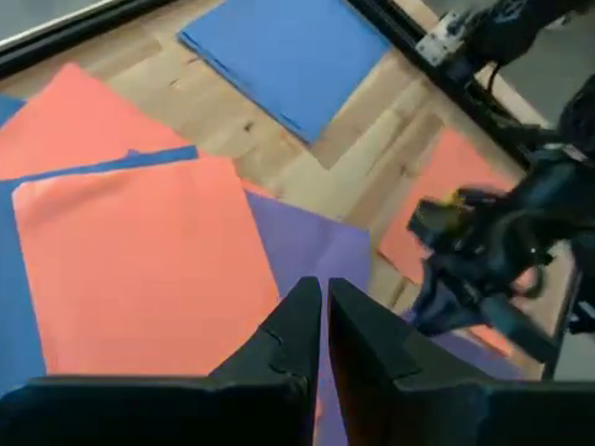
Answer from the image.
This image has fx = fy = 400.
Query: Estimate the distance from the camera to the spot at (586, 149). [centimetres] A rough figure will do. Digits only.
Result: 30
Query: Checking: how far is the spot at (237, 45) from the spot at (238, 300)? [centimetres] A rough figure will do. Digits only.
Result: 36
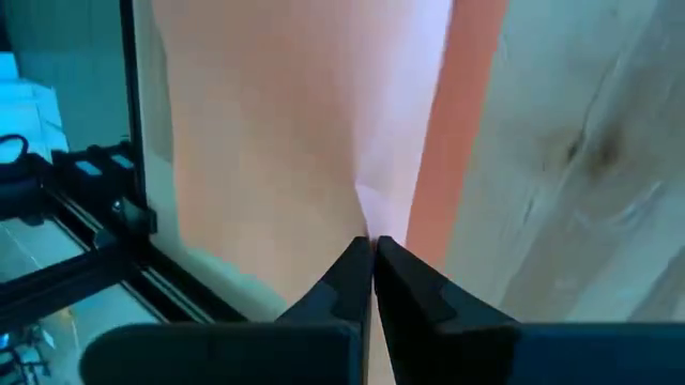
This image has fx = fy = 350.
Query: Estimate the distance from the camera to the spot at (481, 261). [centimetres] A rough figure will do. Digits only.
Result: 17
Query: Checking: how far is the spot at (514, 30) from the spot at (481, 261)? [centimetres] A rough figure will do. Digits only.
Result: 10
